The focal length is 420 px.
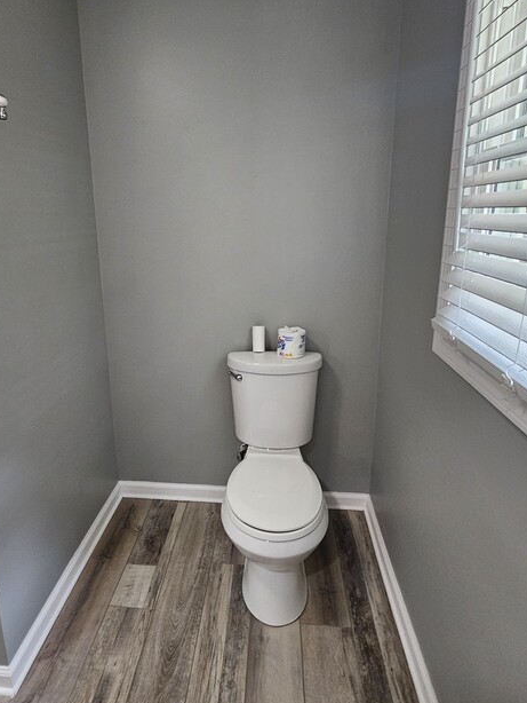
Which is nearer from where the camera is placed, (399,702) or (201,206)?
(399,702)

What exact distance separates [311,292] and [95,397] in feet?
3.47

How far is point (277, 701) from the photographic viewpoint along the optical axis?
1.36m

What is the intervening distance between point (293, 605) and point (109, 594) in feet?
2.27

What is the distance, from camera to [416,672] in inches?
55.4

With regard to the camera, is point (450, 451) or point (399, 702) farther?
point (399, 702)

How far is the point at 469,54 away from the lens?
985 millimetres

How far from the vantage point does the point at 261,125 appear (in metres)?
1.62

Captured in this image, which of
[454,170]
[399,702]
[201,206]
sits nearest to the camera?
[454,170]

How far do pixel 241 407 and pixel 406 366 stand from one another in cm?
68

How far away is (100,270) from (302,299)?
0.92m

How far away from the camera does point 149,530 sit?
198 cm

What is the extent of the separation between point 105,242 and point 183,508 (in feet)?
4.37

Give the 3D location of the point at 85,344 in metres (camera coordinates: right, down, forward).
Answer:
(-0.76, -0.04, 1.72)

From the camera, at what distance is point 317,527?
1472mm

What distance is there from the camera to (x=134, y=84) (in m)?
1.58

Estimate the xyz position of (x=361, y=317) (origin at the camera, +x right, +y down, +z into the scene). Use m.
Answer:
(0.42, -0.16, 1.86)

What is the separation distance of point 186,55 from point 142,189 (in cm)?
55

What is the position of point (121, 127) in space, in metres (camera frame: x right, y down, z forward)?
(-0.60, -0.94, 1.63)

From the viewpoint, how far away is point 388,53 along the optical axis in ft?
5.04

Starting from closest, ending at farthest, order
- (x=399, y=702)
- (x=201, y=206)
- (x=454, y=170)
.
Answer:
1. (x=454, y=170)
2. (x=399, y=702)
3. (x=201, y=206)

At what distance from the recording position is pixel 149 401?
6.62 feet

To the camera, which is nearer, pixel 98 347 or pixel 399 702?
pixel 399 702
